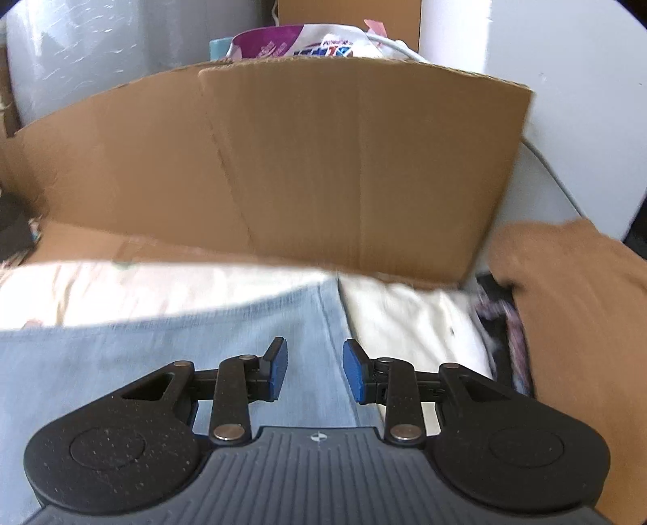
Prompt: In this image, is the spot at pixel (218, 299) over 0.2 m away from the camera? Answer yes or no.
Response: yes

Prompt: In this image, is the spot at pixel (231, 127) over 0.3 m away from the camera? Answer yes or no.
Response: no

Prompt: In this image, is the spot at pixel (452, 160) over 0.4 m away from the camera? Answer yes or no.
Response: no

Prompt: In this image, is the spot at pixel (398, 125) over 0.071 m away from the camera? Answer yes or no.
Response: yes

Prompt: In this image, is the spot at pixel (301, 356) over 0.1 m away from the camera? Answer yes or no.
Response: yes

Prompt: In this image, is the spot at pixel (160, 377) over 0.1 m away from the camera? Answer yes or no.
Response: no

